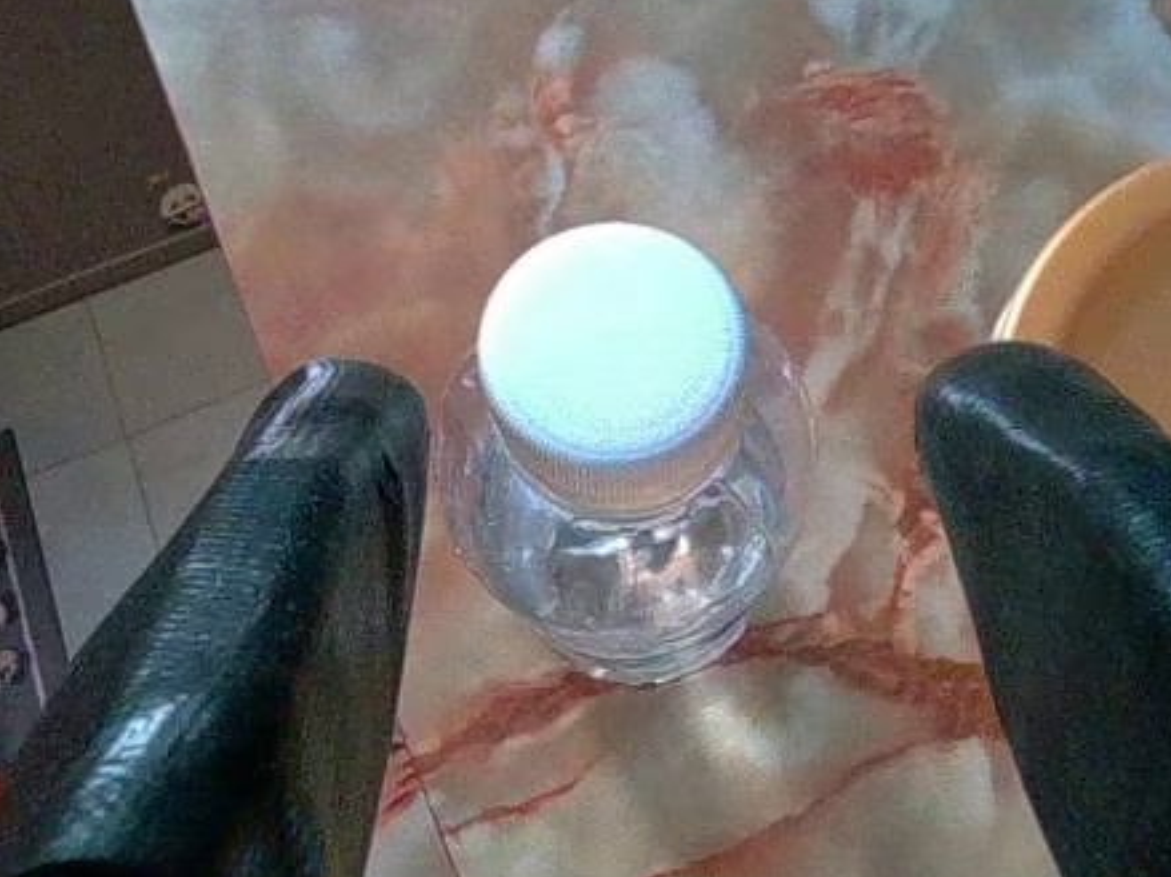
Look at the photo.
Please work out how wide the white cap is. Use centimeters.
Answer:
roughly 2.6 centimetres
